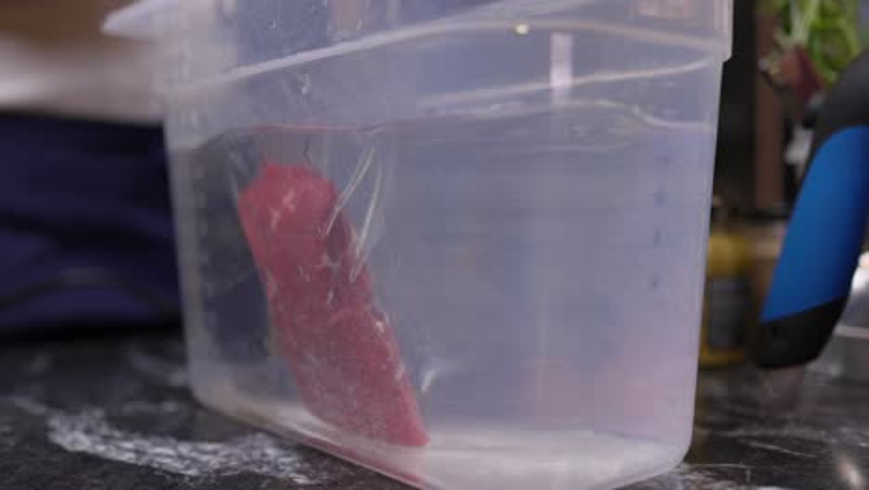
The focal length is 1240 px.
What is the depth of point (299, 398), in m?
0.64
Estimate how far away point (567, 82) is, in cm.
52.3
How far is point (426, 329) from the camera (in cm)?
55.2
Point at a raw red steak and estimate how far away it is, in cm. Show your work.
Location: (327, 309)
Edge pixels: (264, 167), (390, 442)
Apparent size = sqrt((390 - 264)^2 + (442 - 167)^2) = 302 px
Real size ≈ 14.5 cm
Distance = focal length * real size / apparent size = 1240 * 14.5 / 302 = 59.5 cm
